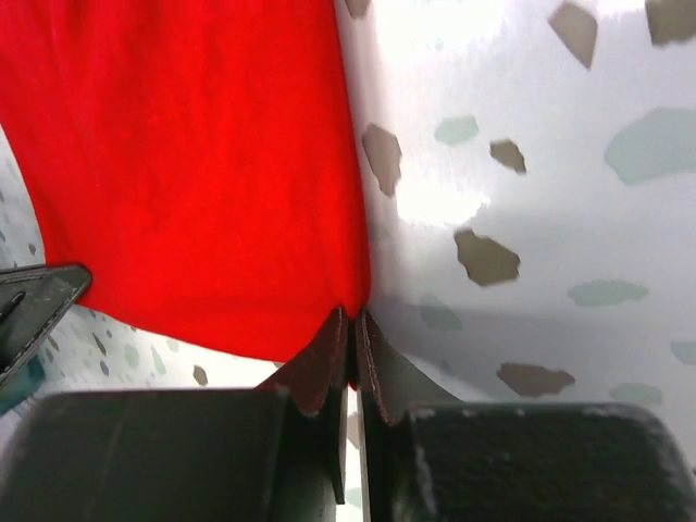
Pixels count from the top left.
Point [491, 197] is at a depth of 0.110 meters.
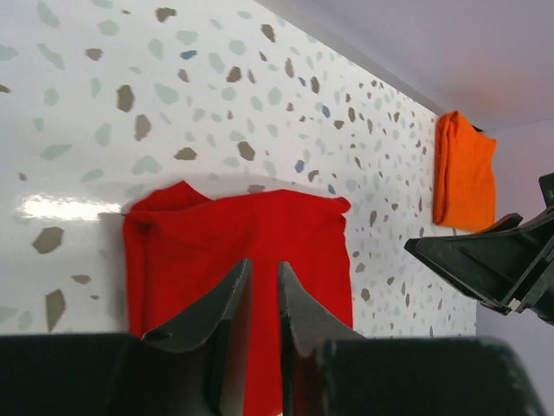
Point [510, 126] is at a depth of 0.733 meters.
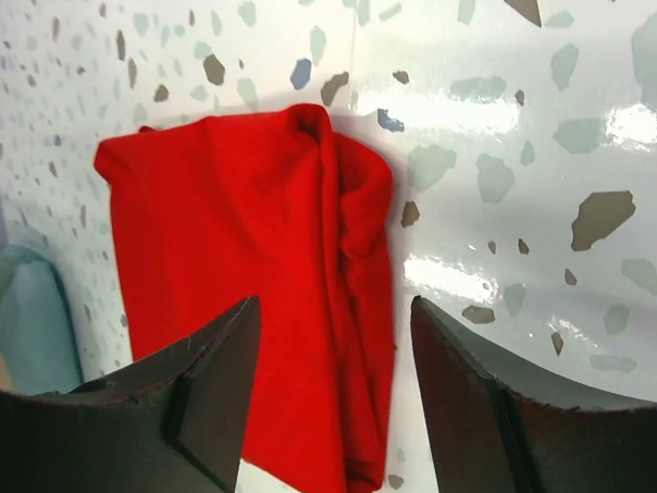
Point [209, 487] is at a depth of 0.090 meters.
